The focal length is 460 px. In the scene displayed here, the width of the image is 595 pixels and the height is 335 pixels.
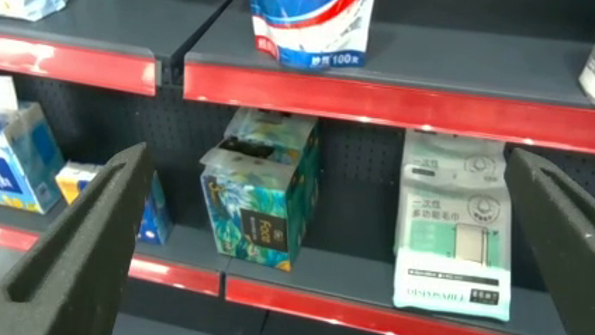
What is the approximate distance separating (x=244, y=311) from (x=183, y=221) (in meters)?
0.33

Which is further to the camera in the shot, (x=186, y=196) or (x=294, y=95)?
(x=186, y=196)

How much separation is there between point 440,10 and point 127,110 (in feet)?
1.88

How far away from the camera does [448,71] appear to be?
18.52 inches

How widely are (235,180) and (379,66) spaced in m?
0.26

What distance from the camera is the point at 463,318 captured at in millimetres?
673

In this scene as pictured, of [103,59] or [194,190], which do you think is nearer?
[103,59]

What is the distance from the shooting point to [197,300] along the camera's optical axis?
1034mm

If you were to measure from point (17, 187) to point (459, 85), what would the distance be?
696mm

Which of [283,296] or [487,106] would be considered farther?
[283,296]

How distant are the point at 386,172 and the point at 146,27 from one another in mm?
498

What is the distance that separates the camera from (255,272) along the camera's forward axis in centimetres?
72.3

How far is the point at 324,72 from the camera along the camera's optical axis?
1.534 ft

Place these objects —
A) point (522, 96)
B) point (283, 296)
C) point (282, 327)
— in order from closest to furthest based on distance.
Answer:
point (522, 96)
point (283, 296)
point (282, 327)

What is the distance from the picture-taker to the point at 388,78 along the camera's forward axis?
0.46 meters

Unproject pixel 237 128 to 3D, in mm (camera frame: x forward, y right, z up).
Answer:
(705, -93, 58)

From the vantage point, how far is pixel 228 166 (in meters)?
0.64

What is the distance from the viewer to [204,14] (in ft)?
1.84

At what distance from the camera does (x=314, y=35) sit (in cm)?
45.4

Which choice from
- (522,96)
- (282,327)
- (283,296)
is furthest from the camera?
(282,327)

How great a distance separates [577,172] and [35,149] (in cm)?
91.0

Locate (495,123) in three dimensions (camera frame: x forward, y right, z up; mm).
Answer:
(445, 190, 42)

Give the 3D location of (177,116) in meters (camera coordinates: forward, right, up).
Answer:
(0.840, -0.217, 0.092)
